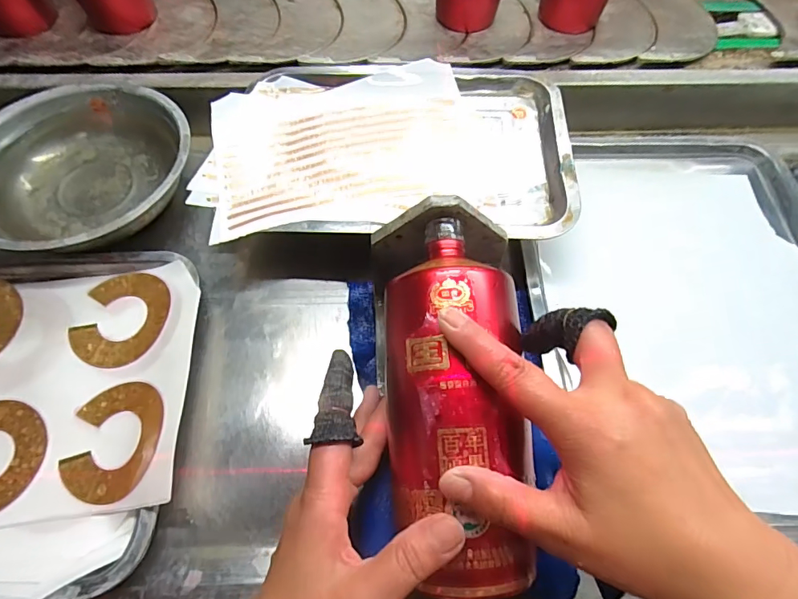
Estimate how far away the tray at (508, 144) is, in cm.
41.4
